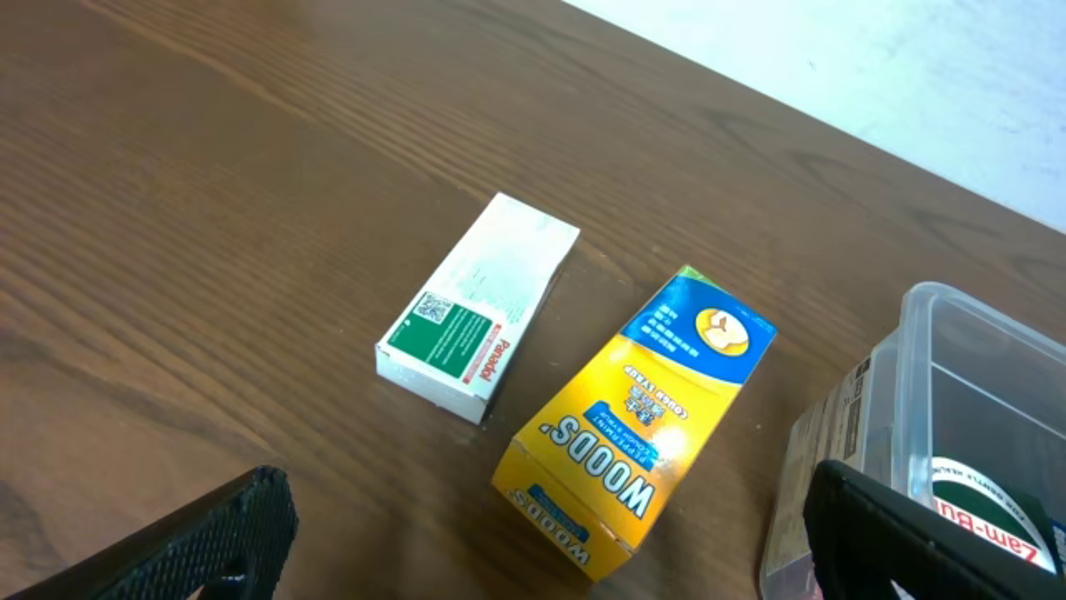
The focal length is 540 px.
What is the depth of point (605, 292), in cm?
30.9
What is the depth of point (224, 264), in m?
0.256
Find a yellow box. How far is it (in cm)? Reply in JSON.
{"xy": [602, 455], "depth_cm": 19.8}
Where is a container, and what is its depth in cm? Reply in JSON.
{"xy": [926, 407], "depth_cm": 17.4}
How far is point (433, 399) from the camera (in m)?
0.234
